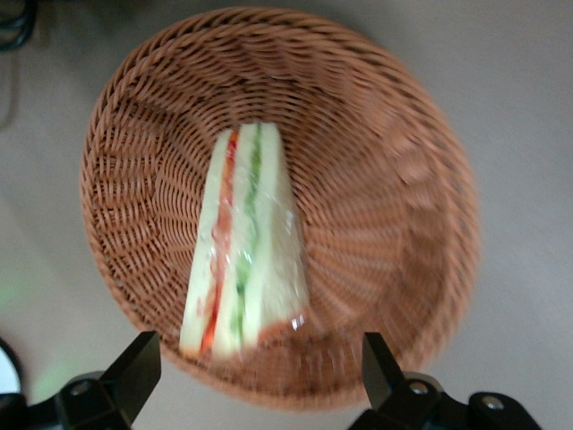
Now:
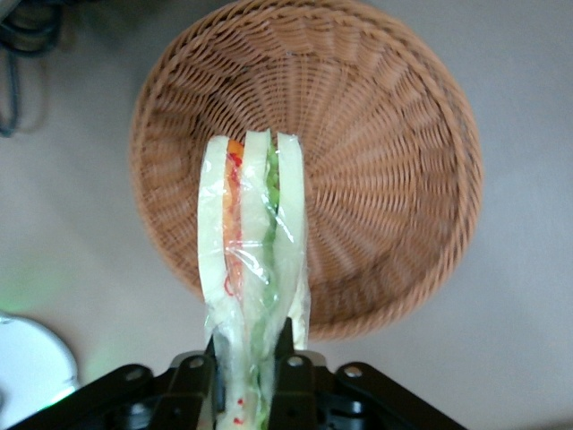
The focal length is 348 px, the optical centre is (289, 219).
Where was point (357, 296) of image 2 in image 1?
[323, 363]
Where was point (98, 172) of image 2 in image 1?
[62, 182]
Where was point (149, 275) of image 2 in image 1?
[107, 299]
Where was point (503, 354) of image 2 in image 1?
out of view
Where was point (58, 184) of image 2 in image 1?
[21, 189]
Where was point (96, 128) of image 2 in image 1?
[63, 135]
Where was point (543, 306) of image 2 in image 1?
[545, 407]
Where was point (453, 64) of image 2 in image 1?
[458, 110]
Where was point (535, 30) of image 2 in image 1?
[560, 82]
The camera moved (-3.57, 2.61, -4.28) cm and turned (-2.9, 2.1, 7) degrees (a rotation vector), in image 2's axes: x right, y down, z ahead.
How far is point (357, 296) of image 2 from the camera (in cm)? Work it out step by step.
Match in image 1: (323, 363)
Lens distortion: small
Without the rotation = (323, 363) rotated by (2.9, -2.1, -7) degrees = (325, 338)
Disparity in y = 338 − 296 = 42 px
Pixels from centre = 338 − 219 = 119 px
Depth = (focal length × move down − pixels from centre × move ahead) ÷ disparity = (348 × 2.61 − 119 × (-4.28)) ÷ 42 = (908.28 − (-509.32)) ÷ 42 = 1417.6 ÷ 42 = 33.8 cm
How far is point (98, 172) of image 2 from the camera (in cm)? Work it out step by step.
Match in image 1: (62, 182)
Lens distortion: small
Without the rotation = (62, 182) rotated by (2.9, -2.1, -7) degrees = (38, 193)
Disparity in x = 38 − 98 = -60 px
Pixels from centre = 38 − 289 = -251 px
Depth = (focal length × move right − pixels from centre × move ahead) ÷ disparity = (348 × (-3.57) − (-251) × (-4.28)) ÷ (-60) = (-1242.36 − 1074.28) ÷ (-60) = -2316.64 ÷ (-60) = 38.6 cm
